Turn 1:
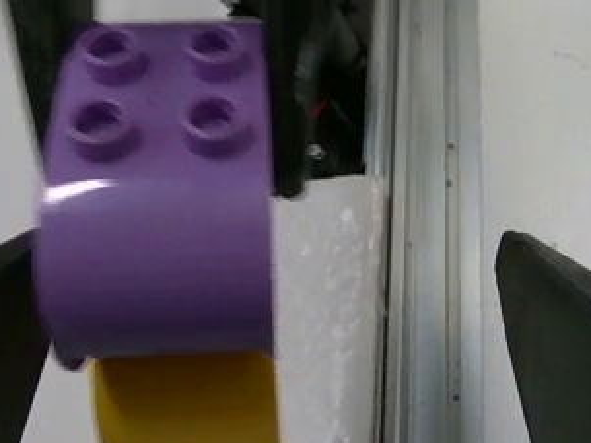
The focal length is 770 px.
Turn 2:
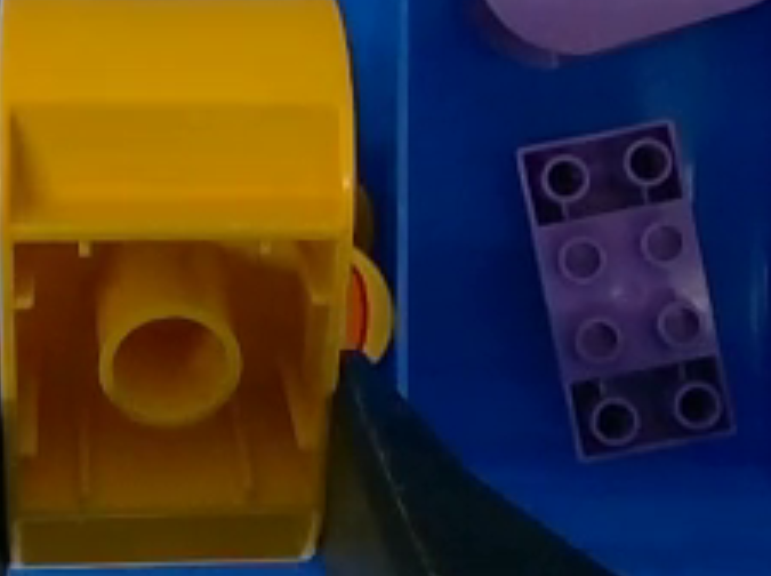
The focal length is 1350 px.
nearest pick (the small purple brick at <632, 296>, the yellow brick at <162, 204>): the yellow brick
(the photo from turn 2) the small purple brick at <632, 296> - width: 0.032 metres
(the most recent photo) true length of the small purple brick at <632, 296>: 0.062 metres
